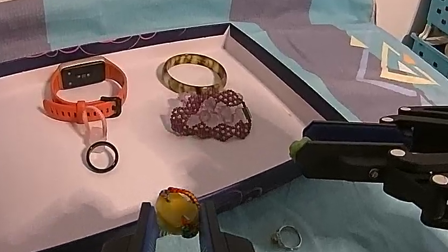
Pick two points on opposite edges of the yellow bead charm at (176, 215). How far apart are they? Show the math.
Actual span ≈ 1.9 cm
Opposite edges: (176, 235), (178, 188)
Span in pixels = √((178 − 176)² + (235 − 188)²) = 47 px
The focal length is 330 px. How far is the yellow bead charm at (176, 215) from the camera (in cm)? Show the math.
Distance = focal length × actual span / span in pixels = 330 × 1.9 / 47 = 13.3 cm
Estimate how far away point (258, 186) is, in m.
0.210
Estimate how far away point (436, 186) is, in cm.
9.2
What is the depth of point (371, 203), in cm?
22.5
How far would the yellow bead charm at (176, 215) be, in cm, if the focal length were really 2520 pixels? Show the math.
Distance = focal length × actual span / span in pixels = 2520 × 1.9 / 47 = 101.9 cm
